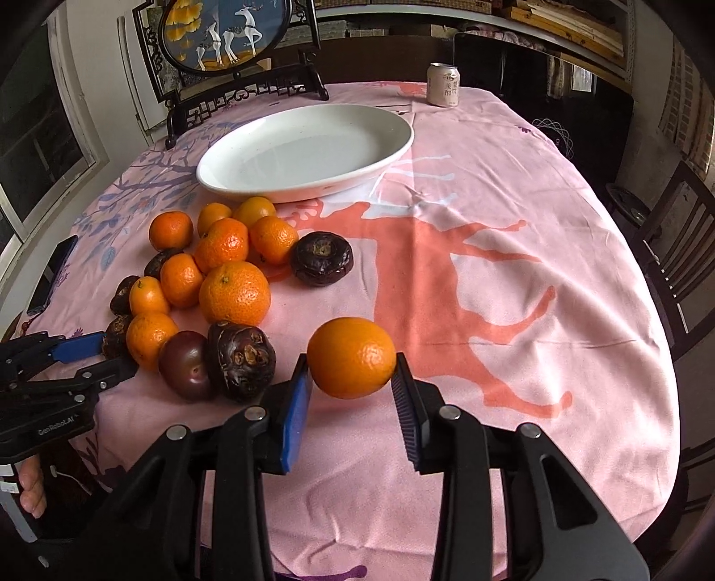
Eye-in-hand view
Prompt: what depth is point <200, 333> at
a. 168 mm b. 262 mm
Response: a.

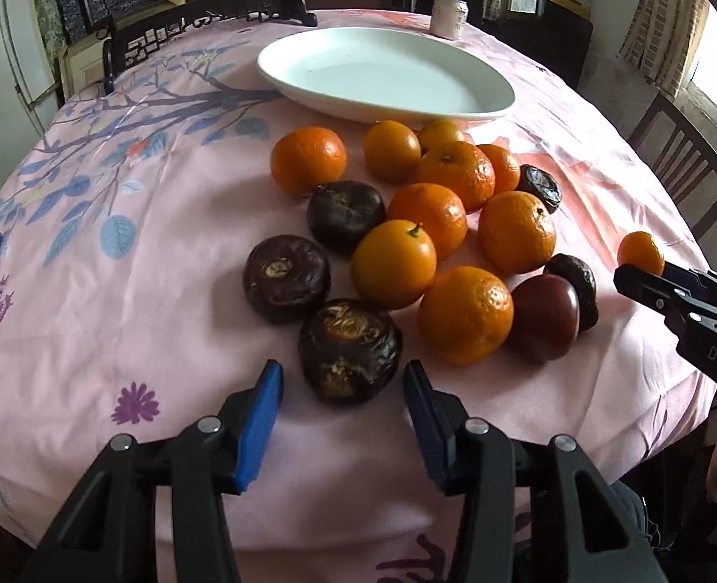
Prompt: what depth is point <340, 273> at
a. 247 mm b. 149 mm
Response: b.

